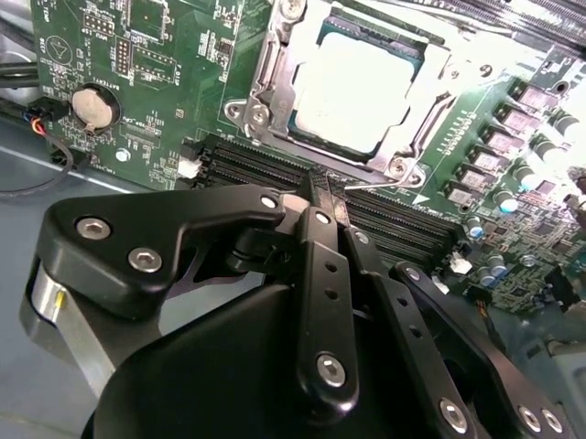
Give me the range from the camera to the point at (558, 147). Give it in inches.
About 6.1 inches.
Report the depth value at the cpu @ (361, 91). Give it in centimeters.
The cpu @ (361, 91) sits about 15.1 centimeters away.
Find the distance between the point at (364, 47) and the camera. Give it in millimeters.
Close to 141 millimeters.
